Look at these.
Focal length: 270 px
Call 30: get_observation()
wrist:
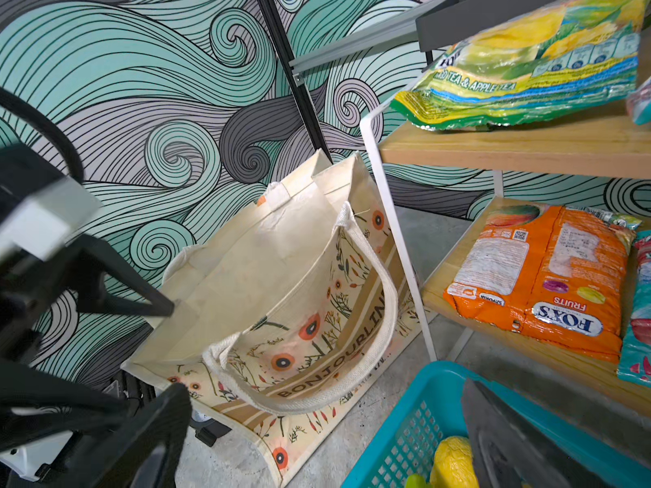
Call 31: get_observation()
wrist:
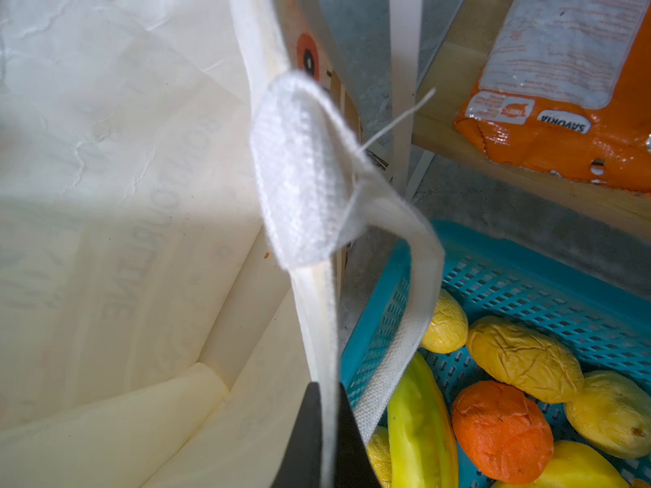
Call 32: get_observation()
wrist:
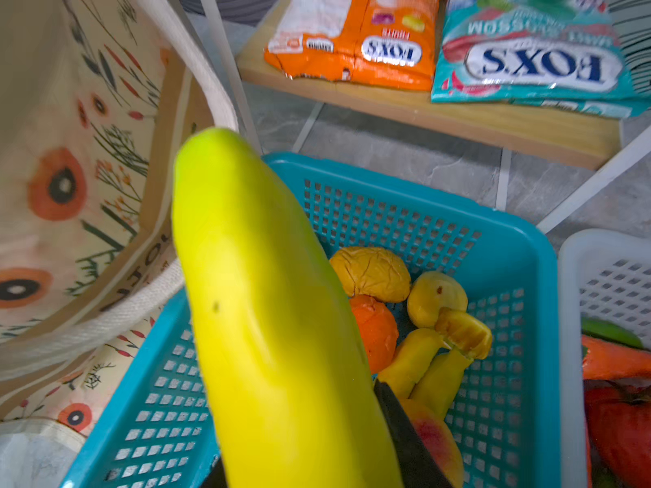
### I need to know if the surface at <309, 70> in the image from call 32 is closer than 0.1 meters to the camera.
No

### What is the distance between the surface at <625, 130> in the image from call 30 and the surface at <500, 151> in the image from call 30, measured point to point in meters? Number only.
0.050

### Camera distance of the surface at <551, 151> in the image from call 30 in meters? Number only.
0.140

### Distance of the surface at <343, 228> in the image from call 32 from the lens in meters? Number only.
0.292

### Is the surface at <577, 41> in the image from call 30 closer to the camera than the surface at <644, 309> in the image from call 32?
Yes

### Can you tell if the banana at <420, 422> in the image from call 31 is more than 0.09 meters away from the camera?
Yes

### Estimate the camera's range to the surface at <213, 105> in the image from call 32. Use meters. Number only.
0.179

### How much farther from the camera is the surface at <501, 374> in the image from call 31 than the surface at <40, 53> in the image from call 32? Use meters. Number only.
0.115

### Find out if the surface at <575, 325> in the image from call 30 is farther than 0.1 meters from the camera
Yes

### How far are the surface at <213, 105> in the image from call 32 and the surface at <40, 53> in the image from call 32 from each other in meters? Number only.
0.080

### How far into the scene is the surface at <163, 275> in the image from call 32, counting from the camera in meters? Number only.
0.172

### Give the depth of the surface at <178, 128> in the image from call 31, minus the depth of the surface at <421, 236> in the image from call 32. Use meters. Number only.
-0.049

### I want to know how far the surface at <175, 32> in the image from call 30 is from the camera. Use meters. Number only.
0.599

